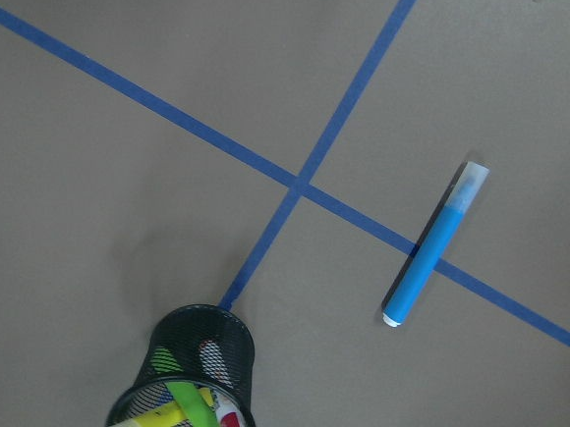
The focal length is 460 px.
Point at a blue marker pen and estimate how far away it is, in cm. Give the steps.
Pixel: (473, 177)
Endpoints: (389, 324), (479, 165)
Size in the image = √((479 - 389)² + (324 - 165)²) = 183 px
True size ≈ 13.1 cm
Depth = focal length · true size / size in the image = 460 · 13.1 / 183 = 32.9 cm
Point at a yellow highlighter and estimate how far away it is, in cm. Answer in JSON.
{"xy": [167, 412], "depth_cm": 28.3}
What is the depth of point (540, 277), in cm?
34.3
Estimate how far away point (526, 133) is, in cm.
32.1
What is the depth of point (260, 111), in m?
0.319
